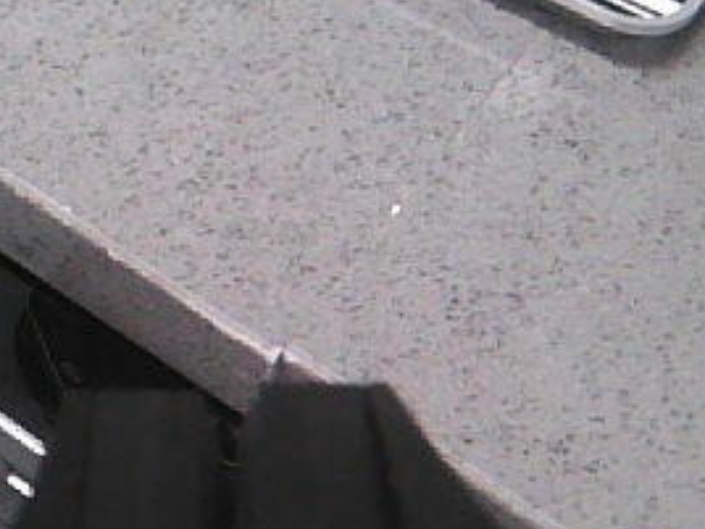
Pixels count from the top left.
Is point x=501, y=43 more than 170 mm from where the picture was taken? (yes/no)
yes
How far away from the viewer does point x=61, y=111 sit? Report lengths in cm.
39
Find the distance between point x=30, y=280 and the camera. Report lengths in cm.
42
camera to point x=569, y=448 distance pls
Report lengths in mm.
351
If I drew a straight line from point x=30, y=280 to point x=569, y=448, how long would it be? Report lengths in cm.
18
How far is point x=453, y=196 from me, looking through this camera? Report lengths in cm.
39
